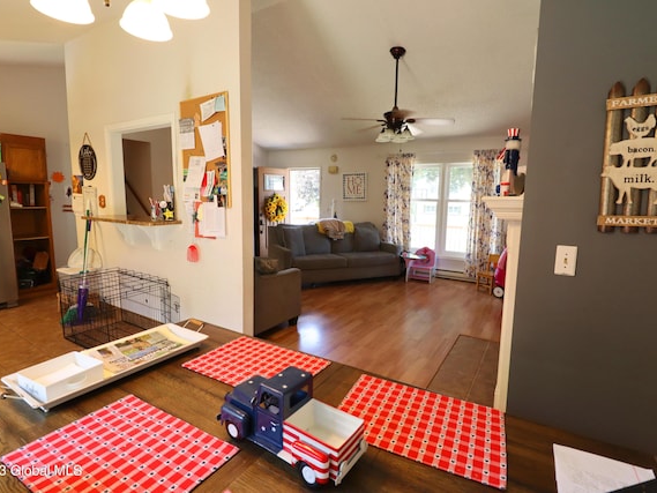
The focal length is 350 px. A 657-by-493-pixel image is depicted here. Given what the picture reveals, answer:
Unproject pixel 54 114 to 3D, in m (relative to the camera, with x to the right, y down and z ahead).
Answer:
(-3.61, -1.74, 4.65)

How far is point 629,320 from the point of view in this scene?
48.6 inches

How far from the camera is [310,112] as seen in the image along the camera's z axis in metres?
5.20

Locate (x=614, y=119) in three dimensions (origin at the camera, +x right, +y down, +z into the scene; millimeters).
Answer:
(987, -438, 1183)

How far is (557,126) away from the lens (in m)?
1.28

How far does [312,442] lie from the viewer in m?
0.69

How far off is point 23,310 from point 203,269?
2.53m

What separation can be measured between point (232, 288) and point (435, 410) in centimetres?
195

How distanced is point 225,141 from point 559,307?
7.23 feet

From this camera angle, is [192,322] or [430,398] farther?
[192,322]

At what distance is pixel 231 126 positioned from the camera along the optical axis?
242cm

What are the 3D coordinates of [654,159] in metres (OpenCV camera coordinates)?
(1.08, -0.29, 1.14)

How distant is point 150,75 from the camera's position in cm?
287

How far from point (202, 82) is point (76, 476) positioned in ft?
8.23

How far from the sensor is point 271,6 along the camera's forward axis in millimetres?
3219

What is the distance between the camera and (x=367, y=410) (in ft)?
3.08

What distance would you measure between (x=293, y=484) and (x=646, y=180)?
1.41 m

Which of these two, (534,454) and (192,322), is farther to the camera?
(192,322)

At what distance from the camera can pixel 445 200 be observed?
19.2ft

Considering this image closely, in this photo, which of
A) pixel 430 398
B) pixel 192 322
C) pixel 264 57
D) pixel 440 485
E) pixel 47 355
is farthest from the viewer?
pixel 264 57

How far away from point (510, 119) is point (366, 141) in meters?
2.32

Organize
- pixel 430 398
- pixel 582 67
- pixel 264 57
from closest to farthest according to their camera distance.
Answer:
pixel 430 398 → pixel 582 67 → pixel 264 57

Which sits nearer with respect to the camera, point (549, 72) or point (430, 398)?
point (430, 398)
